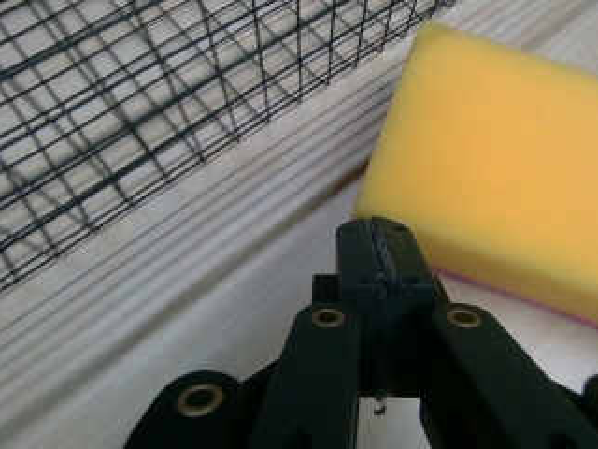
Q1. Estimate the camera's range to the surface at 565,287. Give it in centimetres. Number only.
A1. 10.3

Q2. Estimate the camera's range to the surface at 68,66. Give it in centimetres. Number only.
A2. 15.9

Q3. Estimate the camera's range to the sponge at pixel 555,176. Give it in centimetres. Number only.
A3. 10.7

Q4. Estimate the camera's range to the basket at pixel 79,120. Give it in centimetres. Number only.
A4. 15.0

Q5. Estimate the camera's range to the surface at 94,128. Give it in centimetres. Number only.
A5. 14.9

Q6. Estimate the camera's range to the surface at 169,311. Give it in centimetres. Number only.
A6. 12.7

